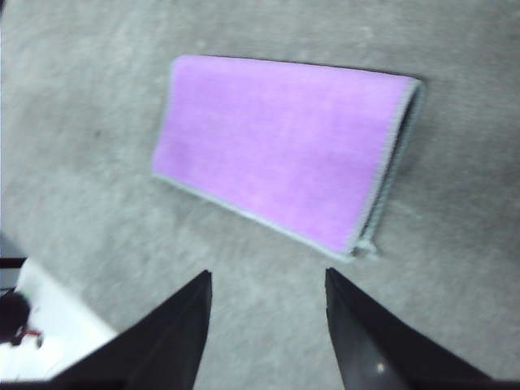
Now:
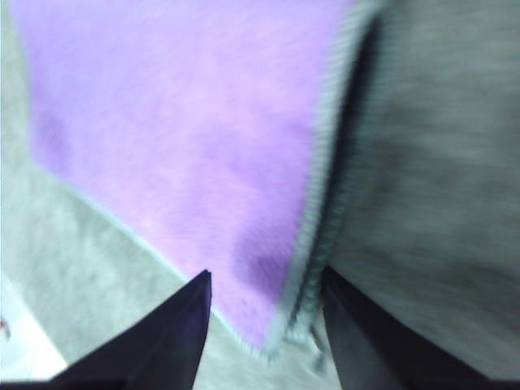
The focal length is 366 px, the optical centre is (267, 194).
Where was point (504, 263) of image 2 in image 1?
[470, 187]
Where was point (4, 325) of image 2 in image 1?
[37, 334]
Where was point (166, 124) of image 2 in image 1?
[282, 139]
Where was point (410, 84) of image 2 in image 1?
[426, 117]
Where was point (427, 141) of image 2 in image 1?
[434, 140]
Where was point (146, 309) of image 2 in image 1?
[236, 265]
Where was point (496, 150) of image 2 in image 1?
[463, 141]
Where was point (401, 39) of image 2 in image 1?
[421, 99]
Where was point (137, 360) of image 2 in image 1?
on the gripper
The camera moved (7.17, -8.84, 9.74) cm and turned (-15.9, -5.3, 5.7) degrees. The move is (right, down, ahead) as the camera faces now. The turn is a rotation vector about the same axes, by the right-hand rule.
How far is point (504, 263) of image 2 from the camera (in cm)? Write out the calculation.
In image 1: (470, 187)
Lens distortion: small
Corrected for the turn = (470, 187) rotated by (15.9, 5.3, -5.7) degrees = (523, 54)
Parallax in y = 54 - 263 = -209 px
Pixels from centre = 54 - 194 = -140 px
Depth = (focal length * move down - pixels from centre * move ahead) / parallax = (366 * (-8.84) - (-140) * 9.74) / (-209) = (-3235.44 - (-1363.6)) / (-209) = -1871.84 / (-209) = 9.0 cm
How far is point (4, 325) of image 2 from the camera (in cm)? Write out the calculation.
In image 1: (37, 334)
Lens distortion: small
Corrected for the turn = (37, 334) rotated by (15.9, 5.3, -5.7) degrees = (104, 240)
Parallax in x = 104 - 4 = 100 px
Pixels from centre = 104 - 267 = -163 px
Depth = (focal length * move right - pixels from centre * move ahead) / parallax = (366 * 7.17 - (-163) * 9.74) / 100 = (2624.22 - (-1587.62)) / 100 = 4211.84 / 100 = 42.1 cm
